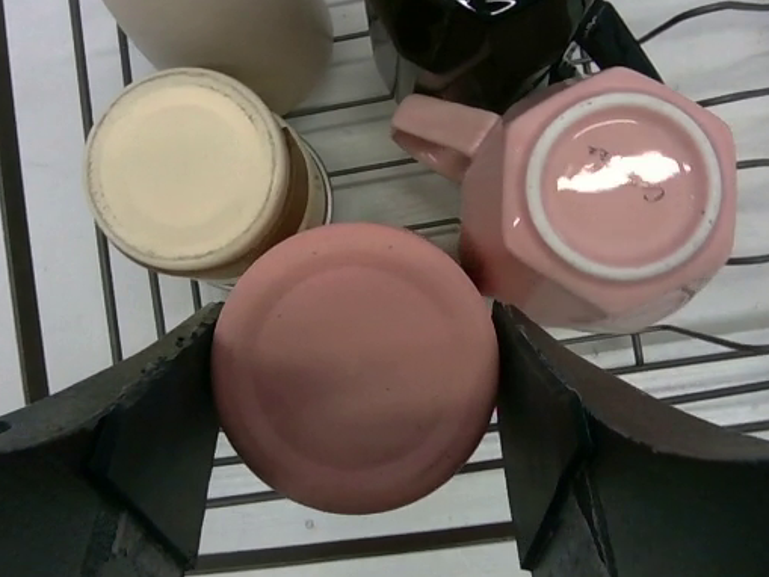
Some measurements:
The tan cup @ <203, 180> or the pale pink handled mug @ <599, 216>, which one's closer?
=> The pale pink handled mug.
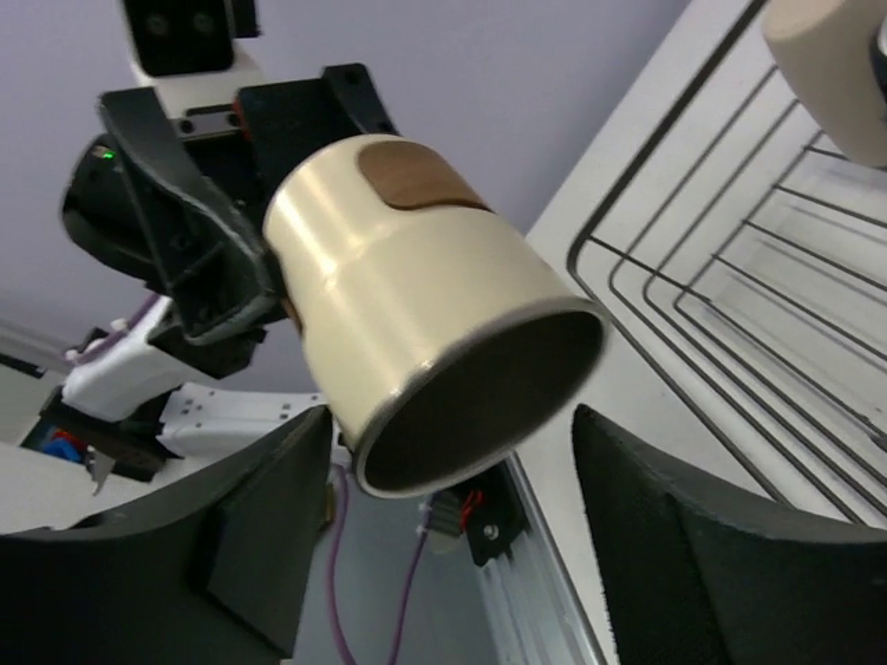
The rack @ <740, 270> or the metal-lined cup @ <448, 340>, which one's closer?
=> The metal-lined cup.
